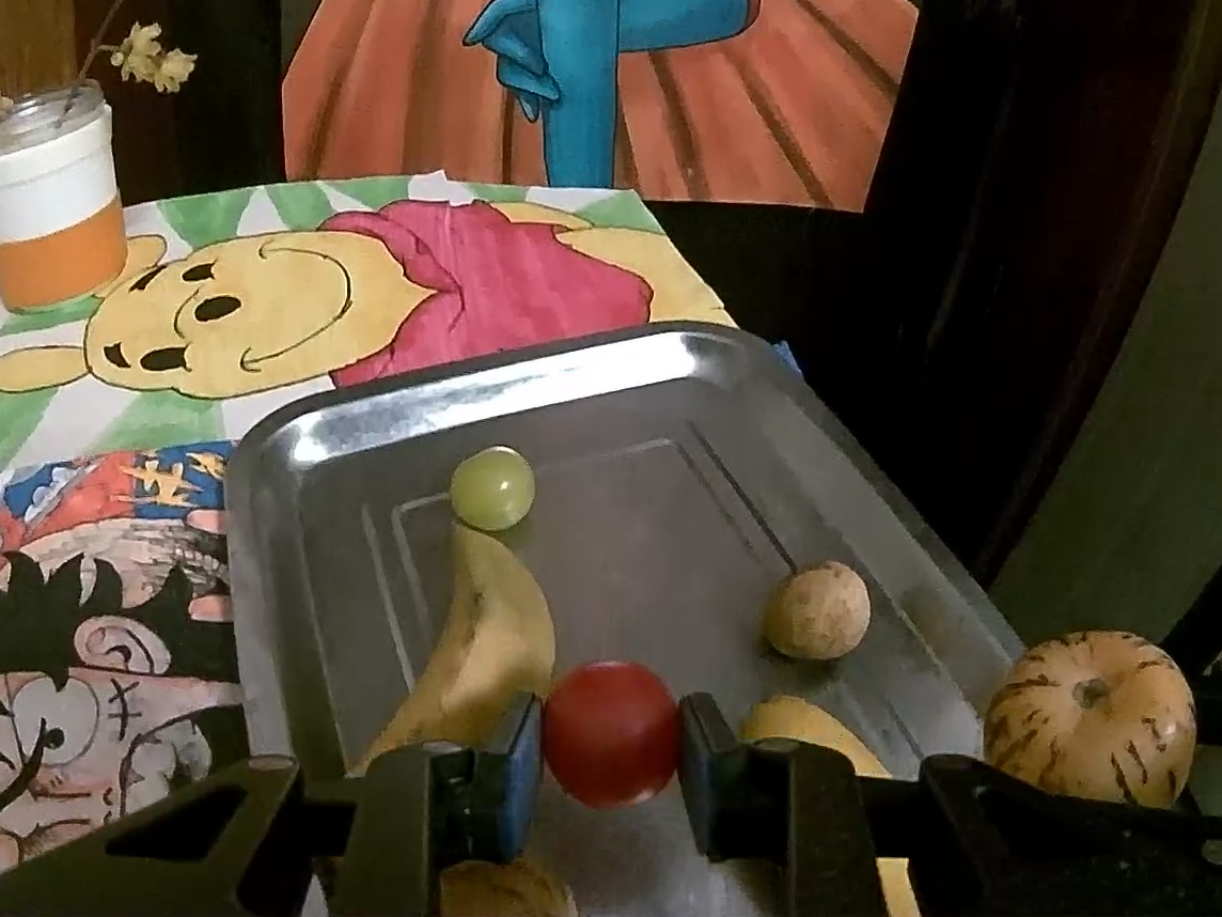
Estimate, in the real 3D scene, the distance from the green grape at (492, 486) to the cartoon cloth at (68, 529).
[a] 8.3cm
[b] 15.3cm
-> b
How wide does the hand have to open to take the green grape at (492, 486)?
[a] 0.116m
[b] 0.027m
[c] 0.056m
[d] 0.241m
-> b
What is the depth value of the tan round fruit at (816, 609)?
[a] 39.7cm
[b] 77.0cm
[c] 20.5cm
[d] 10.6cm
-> c
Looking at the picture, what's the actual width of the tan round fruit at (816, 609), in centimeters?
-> 2.9cm
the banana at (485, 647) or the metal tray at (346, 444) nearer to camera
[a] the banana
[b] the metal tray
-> a
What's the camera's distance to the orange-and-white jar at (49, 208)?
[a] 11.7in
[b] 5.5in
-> a
